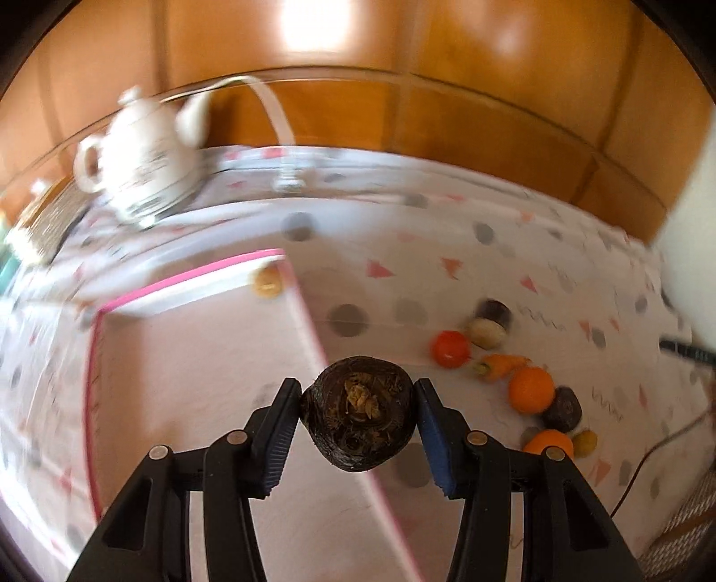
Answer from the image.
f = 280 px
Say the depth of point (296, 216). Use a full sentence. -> The distance from the camera to point (296, 216) is 26.2 centimeters.
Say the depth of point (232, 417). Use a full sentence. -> The distance from the camera to point (232, 417) is 16.0 centimeters.
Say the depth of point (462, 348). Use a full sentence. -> The distance from the camera to point (462, 348) is 19.2 centimeters.
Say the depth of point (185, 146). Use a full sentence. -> The distance from the camera to point (185, 146) is 25.6 centimeters.
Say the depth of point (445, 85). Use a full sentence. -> The distance from the camera to point (445, 85) is 27.8 centimeters.
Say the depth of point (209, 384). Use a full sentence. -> The distance from the camera to point (209, 384) is 17.1 centimeters.
